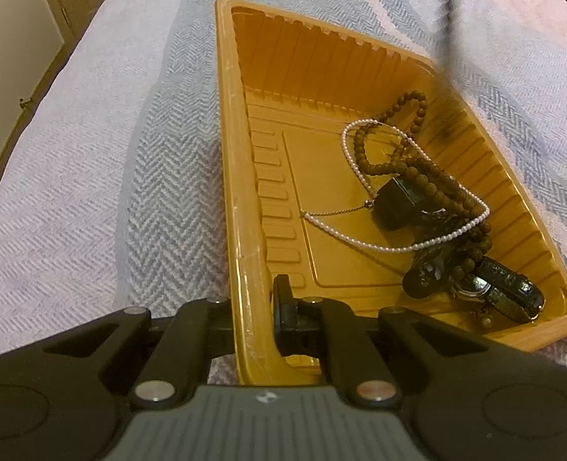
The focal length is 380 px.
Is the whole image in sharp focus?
No, most of it is sharp, but there is a blurry streak near the top right.
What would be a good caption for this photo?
Gripper at a yellow bin of beads
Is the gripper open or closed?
The gripper's black fingers look open, with a gap between them.
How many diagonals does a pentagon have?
A pentagon has five diagonals.
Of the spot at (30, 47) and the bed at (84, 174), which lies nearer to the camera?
The bed at (84, 174)
